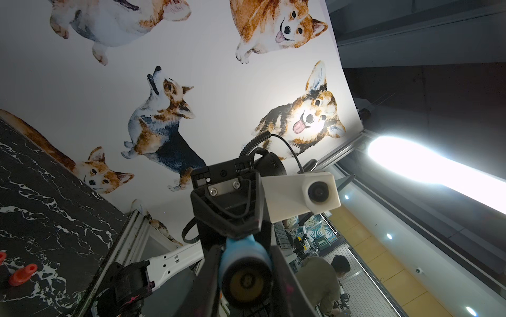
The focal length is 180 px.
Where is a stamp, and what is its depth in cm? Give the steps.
Position in the image: (247, 263)
Edges: (219, 269), (271, 272)
Size in pixels = √((271 − 219)² + (272 − 269)²) = 52 px
Real size ≈ 2.2 cm
Distance = focal length × real size ÷ size in pixels = 180 × 2.2 ÷ 52 = 7.6 cm
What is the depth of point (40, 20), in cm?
45.4
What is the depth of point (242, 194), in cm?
15.9
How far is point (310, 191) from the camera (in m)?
0.19
